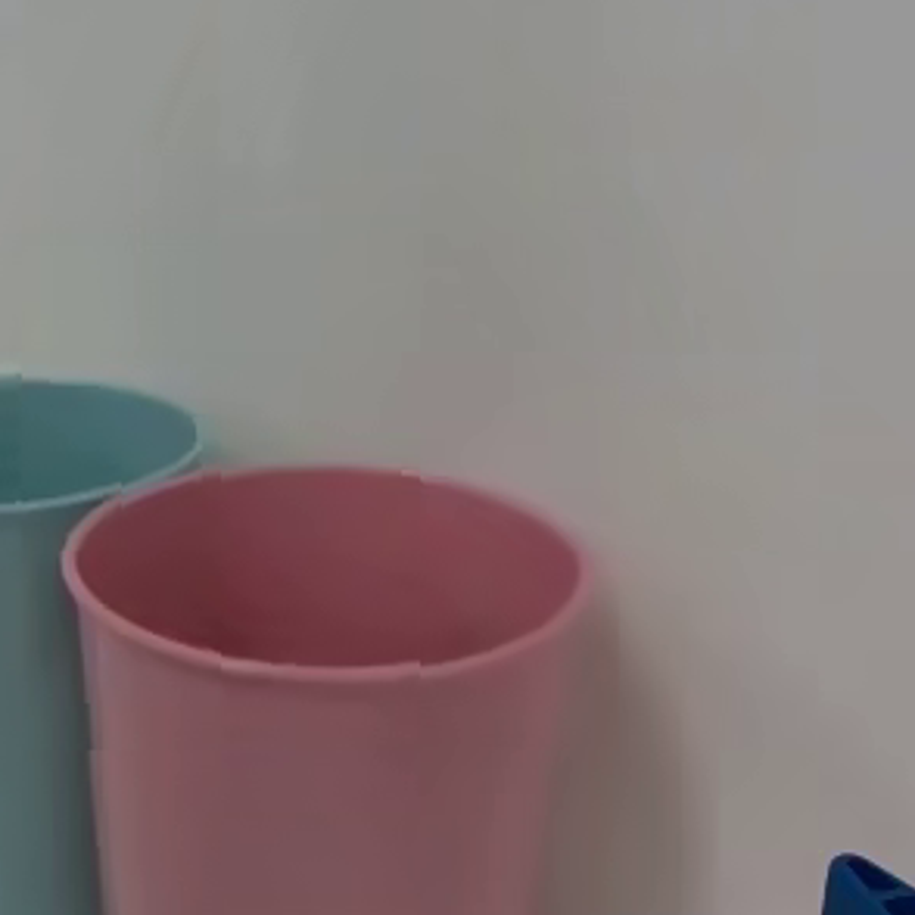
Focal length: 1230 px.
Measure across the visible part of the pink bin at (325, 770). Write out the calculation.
Physical size ≈ 14.0 cm
Edge pixels: (104, 852), (539, 852)
Size in pixels = 539 − 104 = 435 px
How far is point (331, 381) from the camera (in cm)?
49.4
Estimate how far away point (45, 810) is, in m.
0.466
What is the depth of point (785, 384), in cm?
37.9
